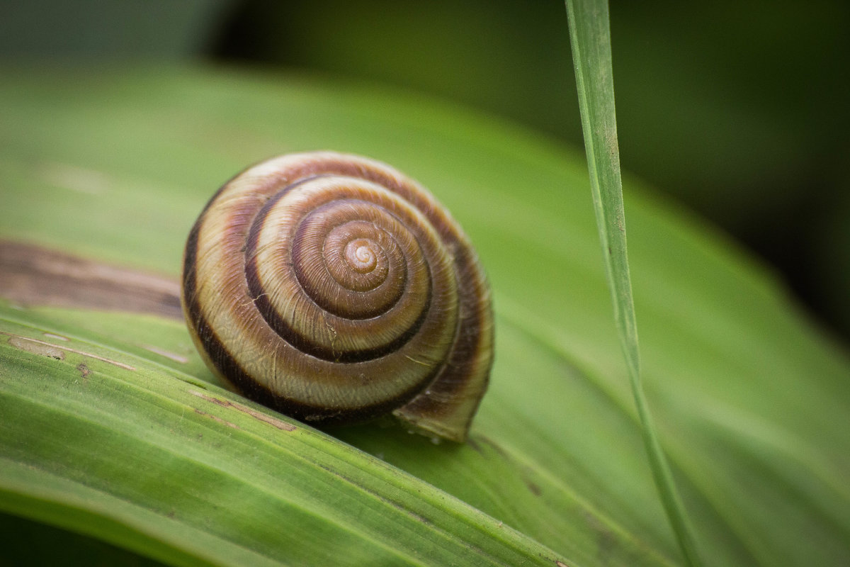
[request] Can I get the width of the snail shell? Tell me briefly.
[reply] The true width of the snail shell is 22 mm.
